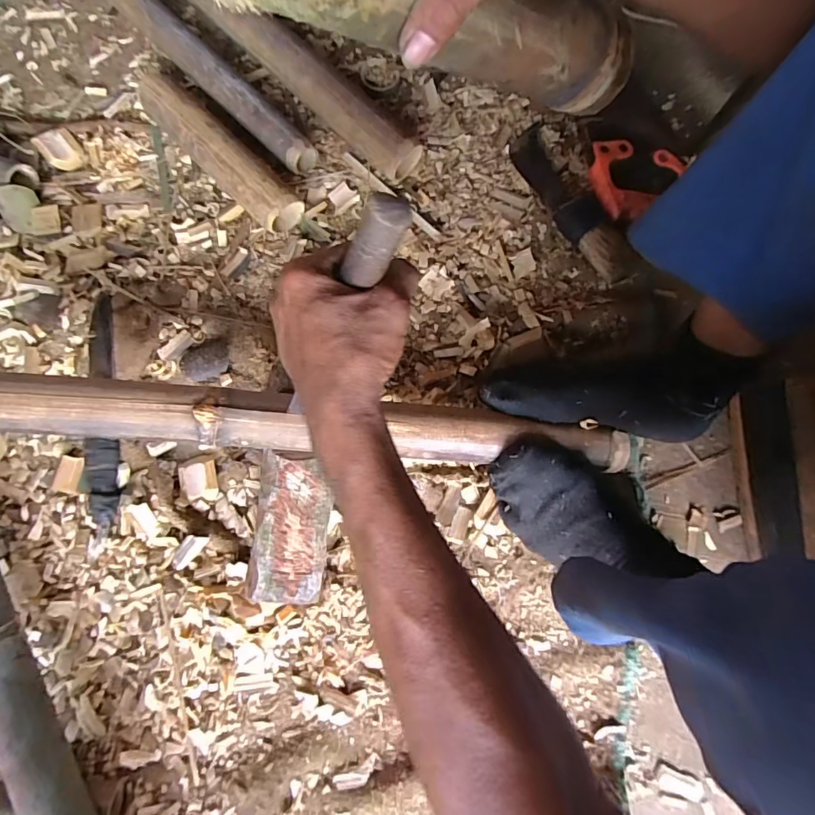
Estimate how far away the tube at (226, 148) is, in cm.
58.3
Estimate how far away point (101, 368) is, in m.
0.513
